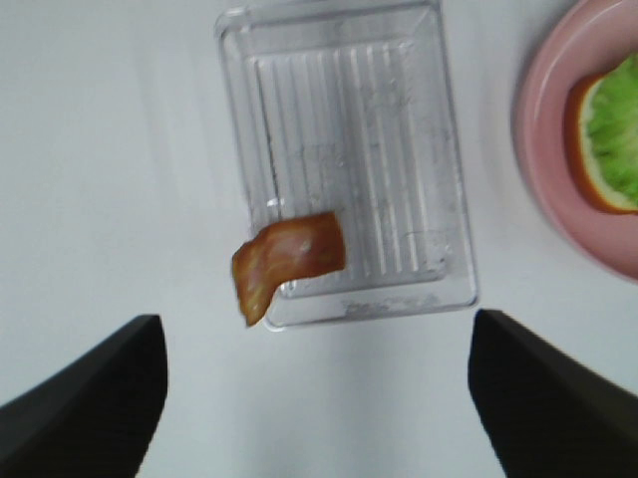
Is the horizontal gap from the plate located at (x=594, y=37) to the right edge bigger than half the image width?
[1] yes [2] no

2

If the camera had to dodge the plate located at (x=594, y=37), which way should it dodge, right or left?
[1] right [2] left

2

